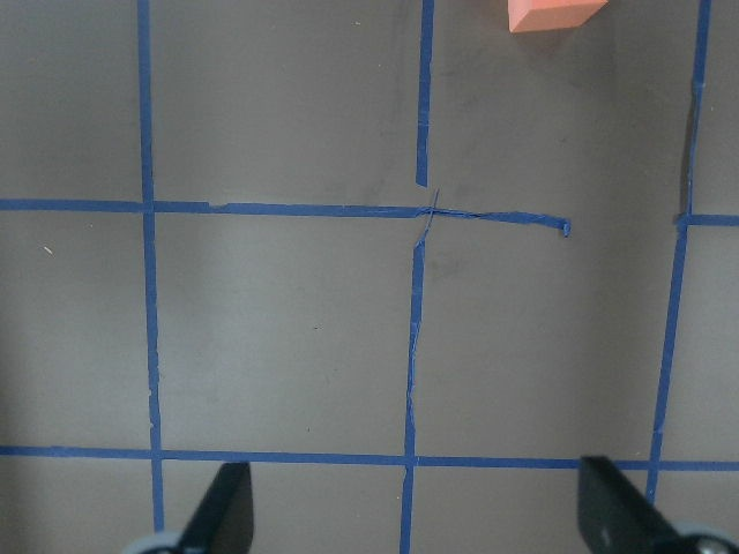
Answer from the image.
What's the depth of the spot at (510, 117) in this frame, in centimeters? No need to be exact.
47
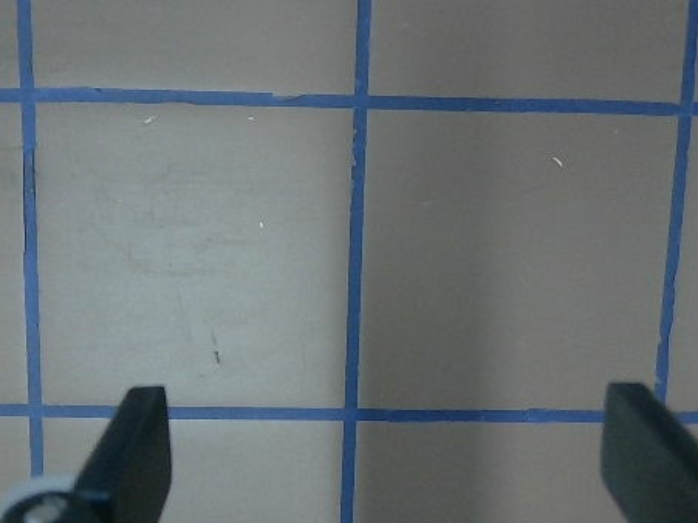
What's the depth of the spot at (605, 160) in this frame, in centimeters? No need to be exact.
54
